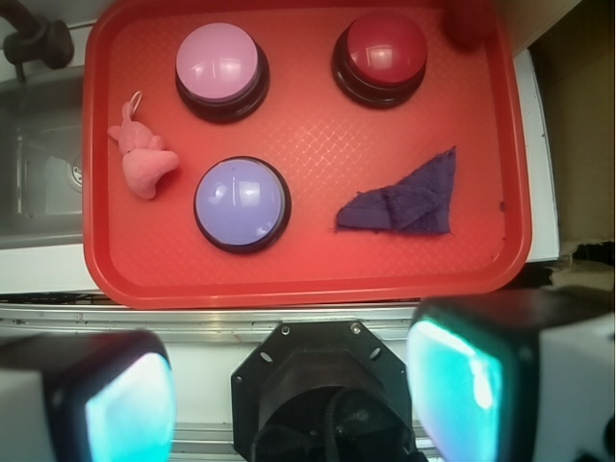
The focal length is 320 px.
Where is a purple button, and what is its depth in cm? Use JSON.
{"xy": [243, 200], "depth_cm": 26.0}
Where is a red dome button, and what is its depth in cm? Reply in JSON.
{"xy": [380, 50], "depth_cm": 26.7}
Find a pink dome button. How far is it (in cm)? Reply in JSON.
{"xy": [218, 64], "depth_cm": 26.4}
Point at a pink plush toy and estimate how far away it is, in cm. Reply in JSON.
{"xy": [142, 159], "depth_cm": 25.9}
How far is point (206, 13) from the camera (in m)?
0.301
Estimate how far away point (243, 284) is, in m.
0.290
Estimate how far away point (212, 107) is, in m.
0.276
